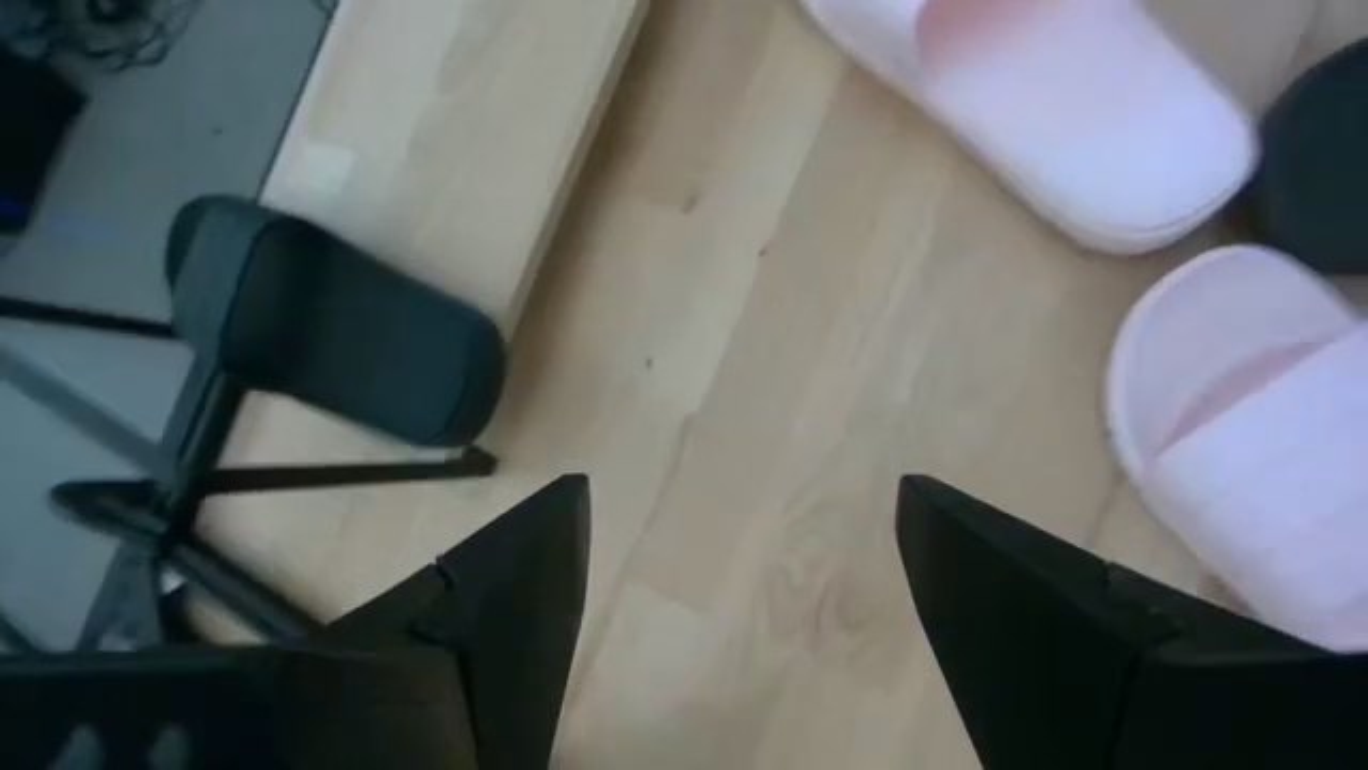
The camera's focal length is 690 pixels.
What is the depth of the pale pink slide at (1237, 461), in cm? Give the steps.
Real size ≈ 13.5 cm
Endpoints: (1237, 247), (1237, 591)
Apparent size = 591 - 247 = 344 px
Depth = focal length × real size / apparent size = 690 × 13.5 / 344 = 27.1 cm
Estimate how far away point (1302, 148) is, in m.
0.280
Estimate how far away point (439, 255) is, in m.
0.375
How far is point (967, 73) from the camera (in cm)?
31.7
